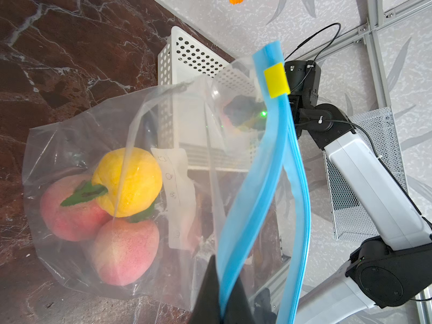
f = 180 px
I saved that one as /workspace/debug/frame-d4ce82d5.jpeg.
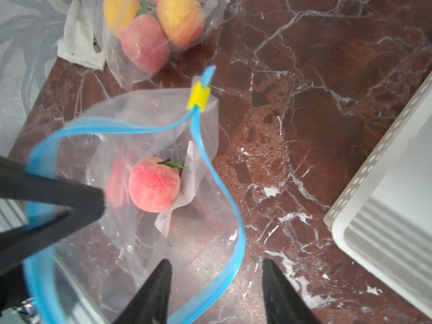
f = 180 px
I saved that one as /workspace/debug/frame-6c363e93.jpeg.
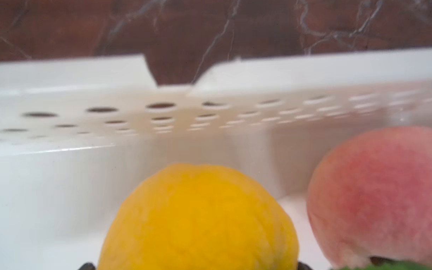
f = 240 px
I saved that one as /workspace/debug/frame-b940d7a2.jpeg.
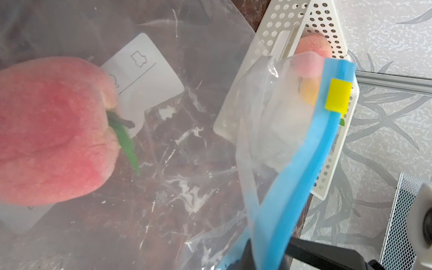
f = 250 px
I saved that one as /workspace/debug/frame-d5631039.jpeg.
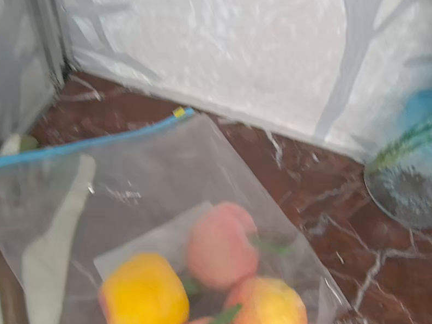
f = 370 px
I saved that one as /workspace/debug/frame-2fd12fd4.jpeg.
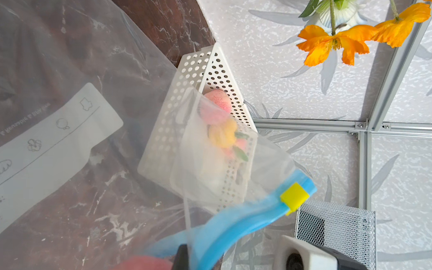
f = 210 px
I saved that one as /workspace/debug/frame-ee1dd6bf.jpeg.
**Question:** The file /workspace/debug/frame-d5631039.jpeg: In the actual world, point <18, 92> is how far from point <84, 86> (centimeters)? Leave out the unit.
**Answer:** 4.1

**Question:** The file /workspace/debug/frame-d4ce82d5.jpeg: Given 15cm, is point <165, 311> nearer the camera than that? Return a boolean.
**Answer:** False

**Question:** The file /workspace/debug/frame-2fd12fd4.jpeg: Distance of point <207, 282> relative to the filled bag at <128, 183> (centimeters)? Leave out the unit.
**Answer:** 16.2

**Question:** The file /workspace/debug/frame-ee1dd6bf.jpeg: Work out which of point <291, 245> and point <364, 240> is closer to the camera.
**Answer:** point <291, 245>

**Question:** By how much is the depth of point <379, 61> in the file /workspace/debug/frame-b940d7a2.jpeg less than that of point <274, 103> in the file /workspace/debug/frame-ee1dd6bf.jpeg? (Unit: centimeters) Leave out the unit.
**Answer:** 74.8

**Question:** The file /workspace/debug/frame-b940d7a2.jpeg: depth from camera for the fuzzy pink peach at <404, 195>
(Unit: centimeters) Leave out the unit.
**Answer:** 9.2

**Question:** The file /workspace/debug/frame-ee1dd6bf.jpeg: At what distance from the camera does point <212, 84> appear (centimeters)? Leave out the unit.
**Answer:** 48.2

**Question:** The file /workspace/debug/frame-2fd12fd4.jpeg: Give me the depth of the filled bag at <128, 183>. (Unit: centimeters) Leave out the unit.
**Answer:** 43.5

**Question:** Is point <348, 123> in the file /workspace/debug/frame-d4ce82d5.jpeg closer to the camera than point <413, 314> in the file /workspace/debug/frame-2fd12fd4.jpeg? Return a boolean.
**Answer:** True

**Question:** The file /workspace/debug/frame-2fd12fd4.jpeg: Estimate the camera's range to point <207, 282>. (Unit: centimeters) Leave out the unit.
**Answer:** 32.7

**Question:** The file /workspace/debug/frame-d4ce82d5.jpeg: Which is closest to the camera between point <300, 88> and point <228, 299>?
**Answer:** point <228, 299>

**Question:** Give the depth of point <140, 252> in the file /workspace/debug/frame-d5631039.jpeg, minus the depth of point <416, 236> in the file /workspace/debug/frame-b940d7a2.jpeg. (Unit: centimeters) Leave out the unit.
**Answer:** 23.5

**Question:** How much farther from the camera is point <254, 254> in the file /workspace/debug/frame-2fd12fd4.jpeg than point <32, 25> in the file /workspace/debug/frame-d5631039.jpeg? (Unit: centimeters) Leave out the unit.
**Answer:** 13.1

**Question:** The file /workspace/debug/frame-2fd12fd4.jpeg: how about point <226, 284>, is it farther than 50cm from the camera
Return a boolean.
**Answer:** False

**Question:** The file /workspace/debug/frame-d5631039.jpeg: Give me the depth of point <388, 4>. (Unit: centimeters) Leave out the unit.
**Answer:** 48.4

